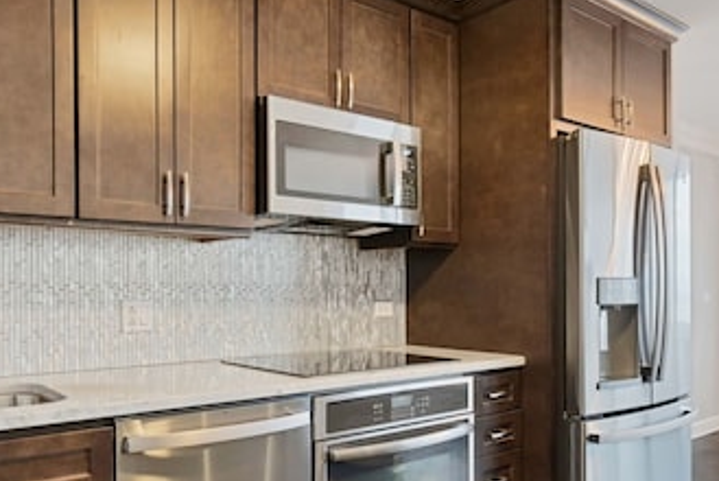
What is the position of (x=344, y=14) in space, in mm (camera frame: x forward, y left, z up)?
(2645, 80, 935)

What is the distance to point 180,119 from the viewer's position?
2114mm

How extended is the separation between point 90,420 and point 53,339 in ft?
2.23

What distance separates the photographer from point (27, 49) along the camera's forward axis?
1.78 metres

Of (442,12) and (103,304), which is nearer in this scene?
(103,304)

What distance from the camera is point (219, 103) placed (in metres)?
2.23

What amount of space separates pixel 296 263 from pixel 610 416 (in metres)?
1.50

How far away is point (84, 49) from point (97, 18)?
0.38 feet

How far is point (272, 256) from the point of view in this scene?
280 cm

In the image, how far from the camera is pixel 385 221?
8.71ft

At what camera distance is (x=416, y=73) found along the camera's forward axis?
9.57 ft

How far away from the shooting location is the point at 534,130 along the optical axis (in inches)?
110

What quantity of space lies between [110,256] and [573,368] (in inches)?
75.1

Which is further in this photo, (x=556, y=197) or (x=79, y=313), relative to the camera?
(x=556, y=197)

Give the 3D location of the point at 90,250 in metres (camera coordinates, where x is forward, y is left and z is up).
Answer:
(2.22, 1.00, -0.04)

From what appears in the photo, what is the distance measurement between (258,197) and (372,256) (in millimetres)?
1026

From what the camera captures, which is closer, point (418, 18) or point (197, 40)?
point (197, 40)

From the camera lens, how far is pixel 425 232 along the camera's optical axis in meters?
2.89

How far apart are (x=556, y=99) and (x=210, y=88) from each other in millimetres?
1471

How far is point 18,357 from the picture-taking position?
2.01 meters

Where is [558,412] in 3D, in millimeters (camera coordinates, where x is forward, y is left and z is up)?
(2697, -811, -720)
